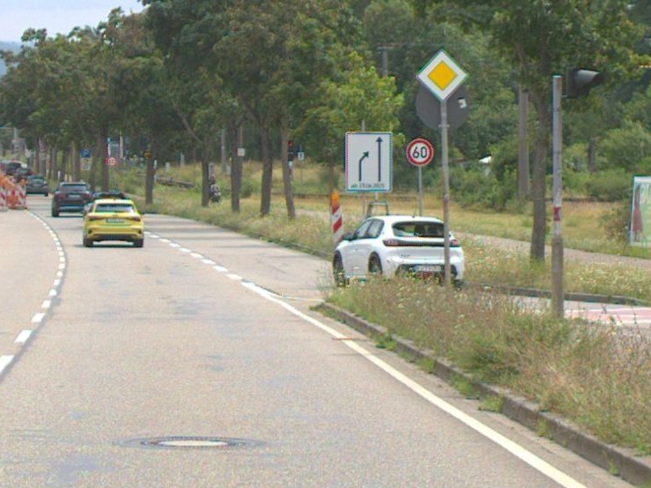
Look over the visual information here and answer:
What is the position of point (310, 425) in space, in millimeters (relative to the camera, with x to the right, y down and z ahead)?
(-103, 1261, 21347)

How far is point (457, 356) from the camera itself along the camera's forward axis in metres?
28.9

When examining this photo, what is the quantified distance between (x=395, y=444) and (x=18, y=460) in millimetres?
2674

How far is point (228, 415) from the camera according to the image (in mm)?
22277

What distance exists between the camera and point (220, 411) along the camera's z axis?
75.1 ft

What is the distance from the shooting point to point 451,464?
1843cm

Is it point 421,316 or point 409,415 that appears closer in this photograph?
point 409,415

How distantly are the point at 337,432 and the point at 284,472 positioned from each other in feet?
10.5

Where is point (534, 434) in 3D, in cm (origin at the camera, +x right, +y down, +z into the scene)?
(142, 128, 2070)

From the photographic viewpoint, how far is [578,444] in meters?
20.0

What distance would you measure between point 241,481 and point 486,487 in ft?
4.51

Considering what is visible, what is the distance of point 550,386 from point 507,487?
6.48 metres

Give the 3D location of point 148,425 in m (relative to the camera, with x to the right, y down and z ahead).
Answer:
(-1.23, 1.25, 21.13)

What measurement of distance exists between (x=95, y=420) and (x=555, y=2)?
38224 millimetres

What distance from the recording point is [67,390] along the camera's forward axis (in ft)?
82.0

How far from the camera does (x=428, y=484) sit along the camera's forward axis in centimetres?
1704

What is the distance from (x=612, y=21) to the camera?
6009cm

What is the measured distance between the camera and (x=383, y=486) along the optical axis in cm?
1680

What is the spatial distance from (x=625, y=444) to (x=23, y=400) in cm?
668
